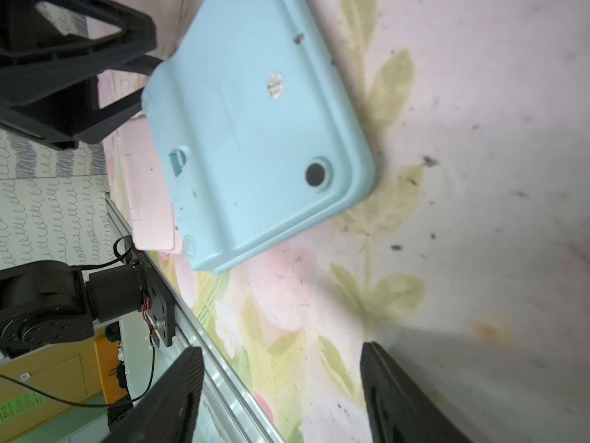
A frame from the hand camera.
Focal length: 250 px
Prompt: Tell me the gap between the fingertips and the metal rail located at (227, 383).
A. 103 mm
B. 155 mm
Response: B

Prompt: The pink calculator located at (150, 192): how far in front of the fingers, along the direction the hand points?
A. 143 mm
B. 67 mm
Response: A

Prompt: how far till the fingertips are even with the light blue calculator located at (258, 145)
A. 43 mm
B. 63 mm
C. 92 mm
D. 134 mm
Response: A

Prompt: The pink calculator located at (150, 192) — how much sideways and how much up or down to line up?
A. left 117 mm and up 7 mm
B. right 117 mm and up 7 mm
Response: A

Prompt: How far apart sideways are the gripper tips and the light blue calculator located at (258, 145), and in what direction?
Response: left 10 mm

